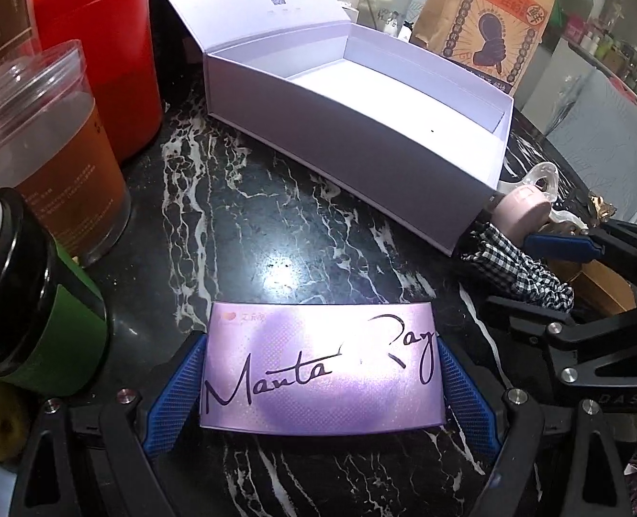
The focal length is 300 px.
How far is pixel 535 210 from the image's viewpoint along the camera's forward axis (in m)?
0.153

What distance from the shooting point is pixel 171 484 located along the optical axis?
3.45 inches

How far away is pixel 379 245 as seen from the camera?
0.565 ft

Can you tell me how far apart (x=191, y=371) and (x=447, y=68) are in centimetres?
36.4

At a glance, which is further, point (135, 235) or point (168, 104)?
point (168, 104)

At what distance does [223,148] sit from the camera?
19.9cm

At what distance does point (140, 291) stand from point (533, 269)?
0.775ft

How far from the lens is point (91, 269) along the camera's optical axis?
13.3 cm

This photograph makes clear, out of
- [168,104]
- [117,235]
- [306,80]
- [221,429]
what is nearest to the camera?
[221,429]

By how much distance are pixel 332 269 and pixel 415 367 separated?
0.075 meters

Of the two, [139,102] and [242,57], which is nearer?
[139,102]

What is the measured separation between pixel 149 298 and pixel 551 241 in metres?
0.243

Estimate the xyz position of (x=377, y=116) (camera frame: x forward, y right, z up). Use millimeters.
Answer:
(247, 55, 132)

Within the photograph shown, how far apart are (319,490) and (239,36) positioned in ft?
1.005

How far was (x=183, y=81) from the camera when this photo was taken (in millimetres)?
251

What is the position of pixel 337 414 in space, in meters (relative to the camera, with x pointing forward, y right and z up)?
(0.090, 0.006, -0.053)

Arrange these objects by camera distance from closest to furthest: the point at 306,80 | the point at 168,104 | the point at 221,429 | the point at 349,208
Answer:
the point at 221,429 < the point at 349,208 < the point at 168,104 < the point at 306,80

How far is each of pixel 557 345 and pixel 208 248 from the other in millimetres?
179

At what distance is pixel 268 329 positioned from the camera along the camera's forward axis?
4.17 inches

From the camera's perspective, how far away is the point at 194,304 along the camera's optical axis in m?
0.136

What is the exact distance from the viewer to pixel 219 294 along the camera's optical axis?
14.1cm

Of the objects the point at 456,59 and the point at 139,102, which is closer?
the point at 139,102

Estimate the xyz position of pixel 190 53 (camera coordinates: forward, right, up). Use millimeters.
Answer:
(261, -153, 242)
